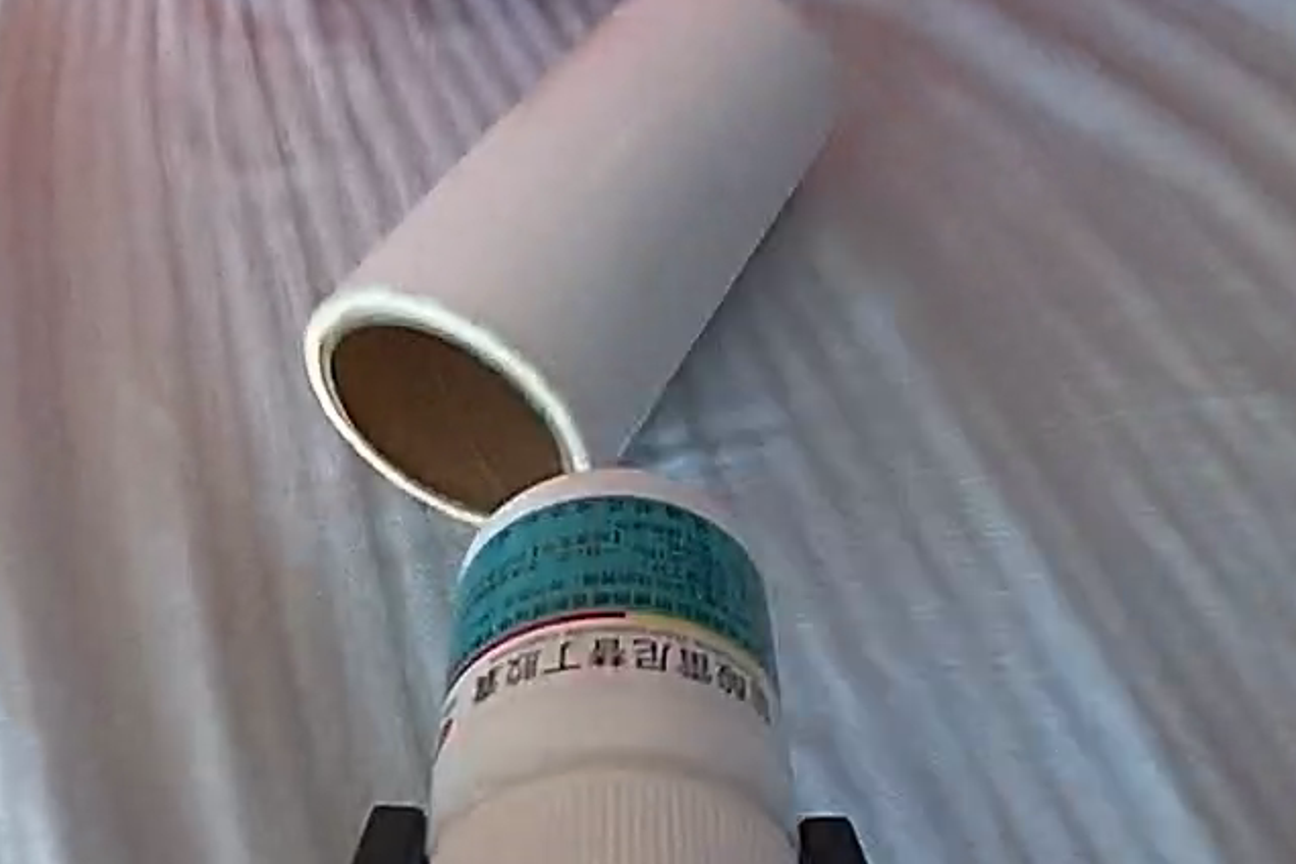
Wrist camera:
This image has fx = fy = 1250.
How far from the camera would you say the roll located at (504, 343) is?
16 cm
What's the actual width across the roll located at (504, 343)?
4 cm
